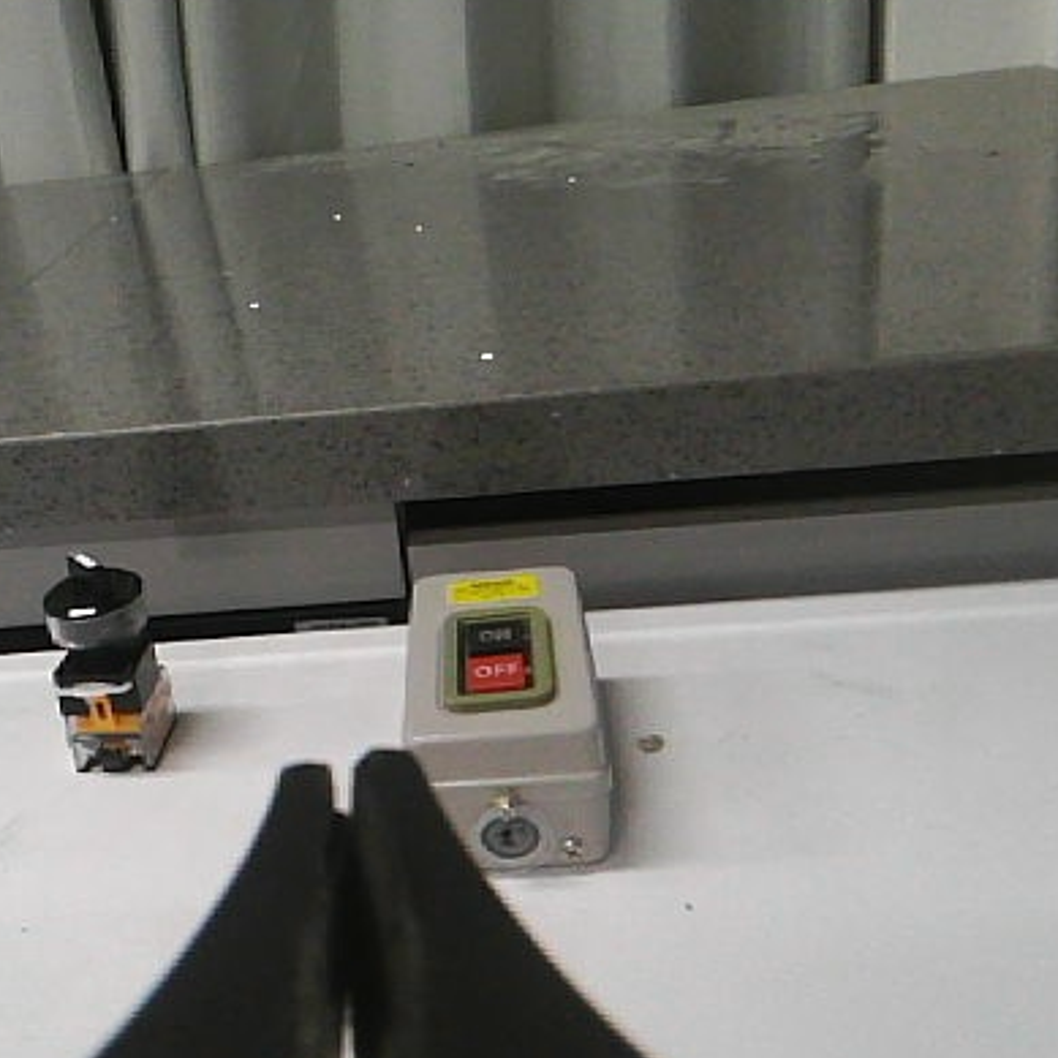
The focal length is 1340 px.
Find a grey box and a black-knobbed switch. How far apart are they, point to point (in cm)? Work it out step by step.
Grey box: at (507, 719), depth ≈ 38.1 cm
Black-knobbed switch: at (101, 667), depth ≈ 45.1 cm
Gap across the image ≈ 12.8 cm
Depth gap = 45.1 - 38.1 = 7.0 cm
Straight-line distance = sqrt(gap across the image^2 + depth gap^2) = sqrt(12.8^2 + 7.0^2) = 14.6 cm
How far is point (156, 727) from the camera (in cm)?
47.3
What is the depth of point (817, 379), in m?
0.475
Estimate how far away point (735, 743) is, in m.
0.438
